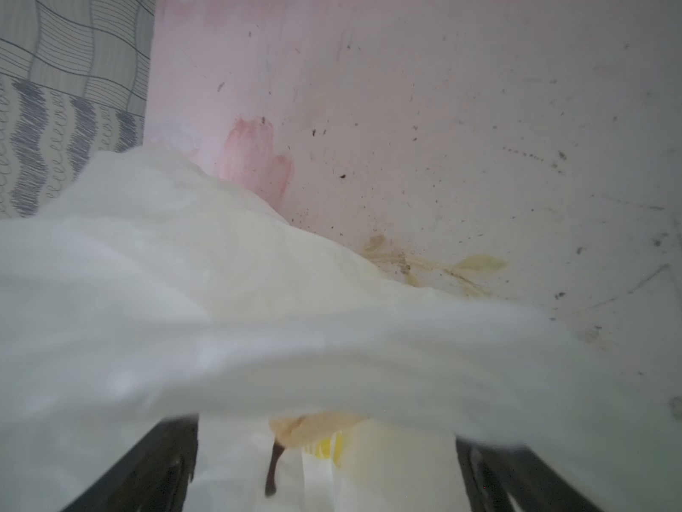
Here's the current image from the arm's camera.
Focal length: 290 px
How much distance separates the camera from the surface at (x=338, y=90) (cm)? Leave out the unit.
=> 23.8
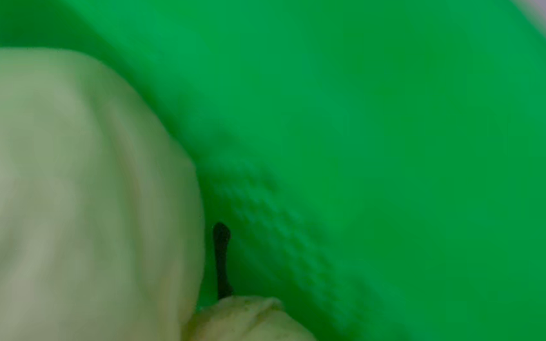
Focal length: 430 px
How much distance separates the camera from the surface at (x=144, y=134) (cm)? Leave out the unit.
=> 7.8
